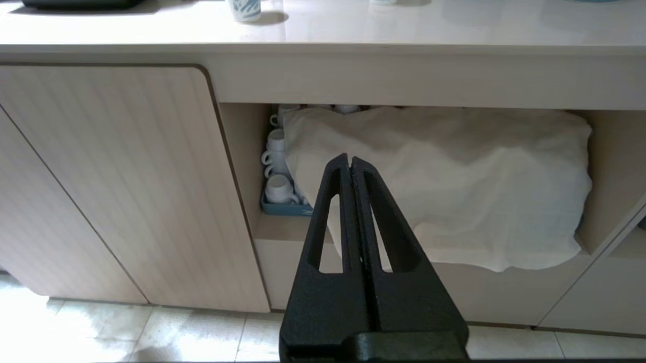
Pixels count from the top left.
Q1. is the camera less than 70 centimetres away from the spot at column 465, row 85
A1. Yes.

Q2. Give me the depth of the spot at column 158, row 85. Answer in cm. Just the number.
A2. 58.2

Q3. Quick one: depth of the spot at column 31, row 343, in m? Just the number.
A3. 1.101

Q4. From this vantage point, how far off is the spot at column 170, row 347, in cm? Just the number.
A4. 107.4

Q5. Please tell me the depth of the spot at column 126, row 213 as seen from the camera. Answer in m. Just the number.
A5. 0.829

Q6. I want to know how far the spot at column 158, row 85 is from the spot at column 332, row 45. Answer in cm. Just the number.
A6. 30.1

